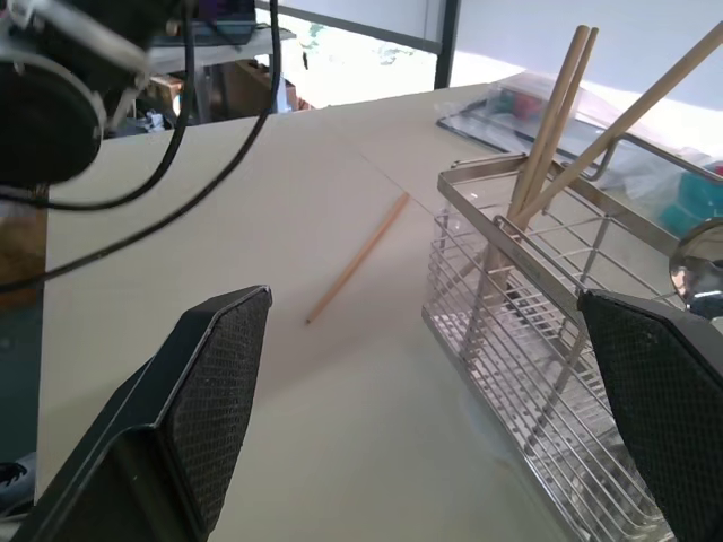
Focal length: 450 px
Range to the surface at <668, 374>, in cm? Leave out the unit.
7.0
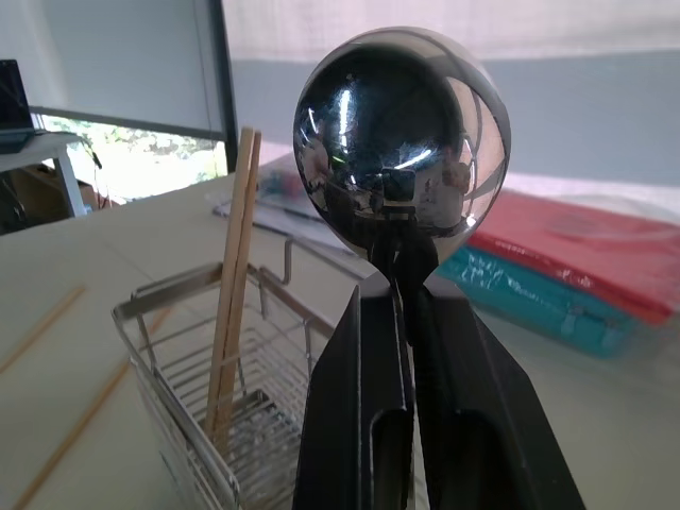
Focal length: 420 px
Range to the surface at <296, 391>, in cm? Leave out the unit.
33.2
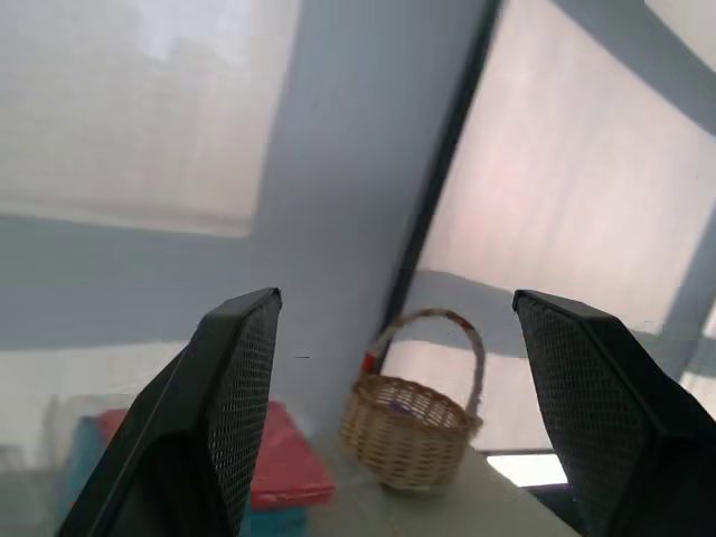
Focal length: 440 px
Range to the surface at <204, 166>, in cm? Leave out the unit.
53.3
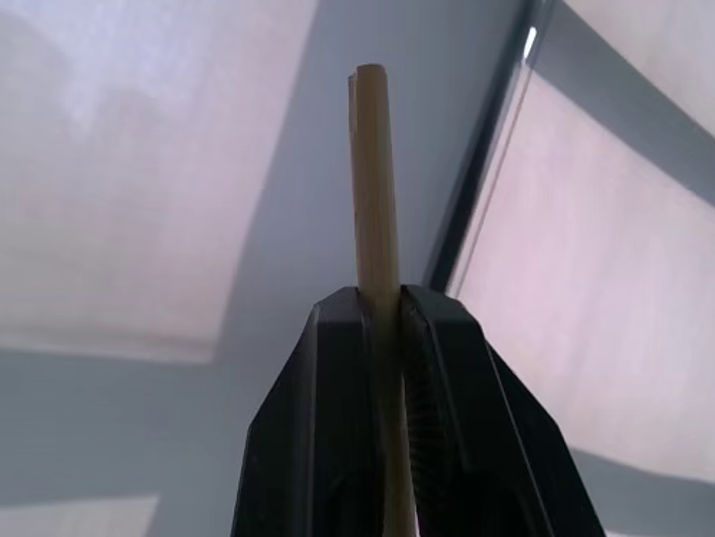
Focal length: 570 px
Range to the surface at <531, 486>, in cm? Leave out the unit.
6.0
